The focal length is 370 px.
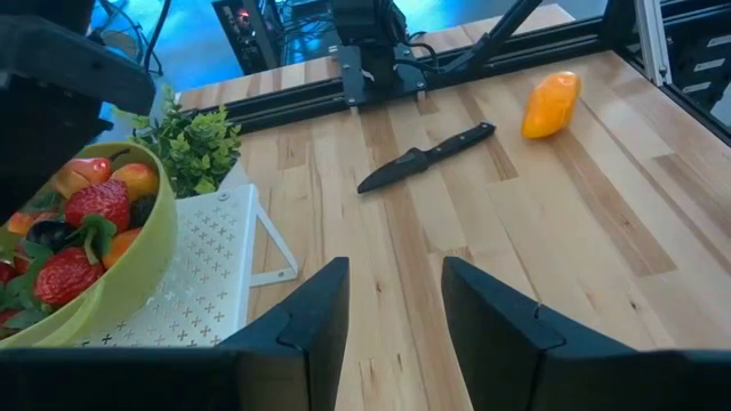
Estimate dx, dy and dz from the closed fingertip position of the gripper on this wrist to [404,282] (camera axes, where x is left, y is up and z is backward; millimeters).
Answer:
(-28, -57, -274)

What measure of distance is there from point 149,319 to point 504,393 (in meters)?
0.252

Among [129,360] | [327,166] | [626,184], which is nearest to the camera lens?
[129,360]

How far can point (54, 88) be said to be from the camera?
6.49 inches

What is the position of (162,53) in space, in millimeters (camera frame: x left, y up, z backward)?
(1682, 1280, -3006)

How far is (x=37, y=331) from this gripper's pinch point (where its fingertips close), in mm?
175

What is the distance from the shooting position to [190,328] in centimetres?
23.8

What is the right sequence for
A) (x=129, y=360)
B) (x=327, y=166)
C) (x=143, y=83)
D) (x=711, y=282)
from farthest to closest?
(x=327, y=166), (x=711, y=282), (x=143, y=83), (x=129, y=360)

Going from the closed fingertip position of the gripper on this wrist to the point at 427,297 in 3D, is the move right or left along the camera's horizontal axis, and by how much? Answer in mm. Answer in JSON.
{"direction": "right", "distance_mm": 50}

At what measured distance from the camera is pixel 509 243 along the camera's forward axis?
389 mm

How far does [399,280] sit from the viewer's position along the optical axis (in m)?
0.387

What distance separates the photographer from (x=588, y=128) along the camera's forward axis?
47.5 centimetres

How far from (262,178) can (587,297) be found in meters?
0.421

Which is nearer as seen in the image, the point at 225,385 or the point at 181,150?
the point at 225,385

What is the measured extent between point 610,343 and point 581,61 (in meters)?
0.637

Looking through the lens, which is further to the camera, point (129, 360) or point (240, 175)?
point (240, 175)

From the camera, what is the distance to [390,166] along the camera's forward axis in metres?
0.474

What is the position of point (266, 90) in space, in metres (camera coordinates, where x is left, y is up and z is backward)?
(0.188, 0.220, -0.685)

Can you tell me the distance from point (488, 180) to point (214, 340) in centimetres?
34.8

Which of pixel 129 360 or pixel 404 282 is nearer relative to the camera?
pixel 129 360

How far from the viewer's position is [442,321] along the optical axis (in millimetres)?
350

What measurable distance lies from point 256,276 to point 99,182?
0.210 meters

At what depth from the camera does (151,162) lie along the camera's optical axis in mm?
244

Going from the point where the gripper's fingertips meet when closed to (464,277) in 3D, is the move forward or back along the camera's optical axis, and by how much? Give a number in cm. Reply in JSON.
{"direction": "back", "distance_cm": 2.1}

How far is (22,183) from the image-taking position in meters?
0.179

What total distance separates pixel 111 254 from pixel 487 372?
0.208m

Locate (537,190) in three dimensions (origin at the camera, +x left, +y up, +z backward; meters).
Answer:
(-0.197, 0.022, -0.427)
